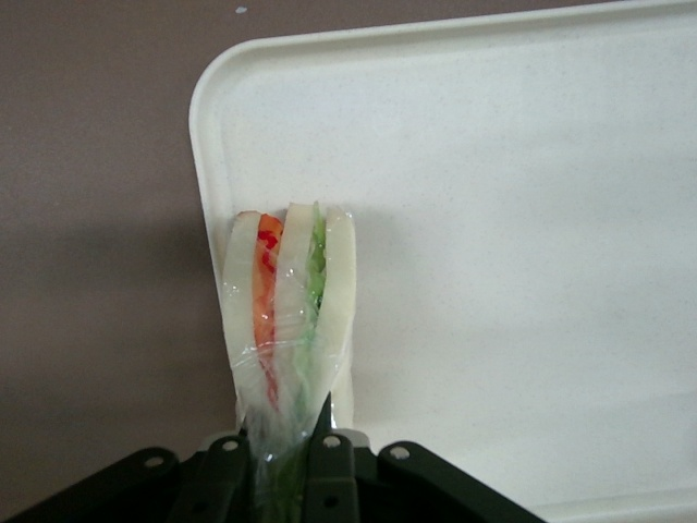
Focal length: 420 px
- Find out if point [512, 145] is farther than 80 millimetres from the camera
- yes
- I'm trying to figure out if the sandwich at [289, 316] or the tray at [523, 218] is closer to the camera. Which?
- the sandwich
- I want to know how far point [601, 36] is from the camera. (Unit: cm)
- 18.7 centimetres
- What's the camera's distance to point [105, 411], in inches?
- 8.6 inches
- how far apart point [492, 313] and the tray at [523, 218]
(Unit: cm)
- 4.9 centimetres
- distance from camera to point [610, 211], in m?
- 0.202 metres
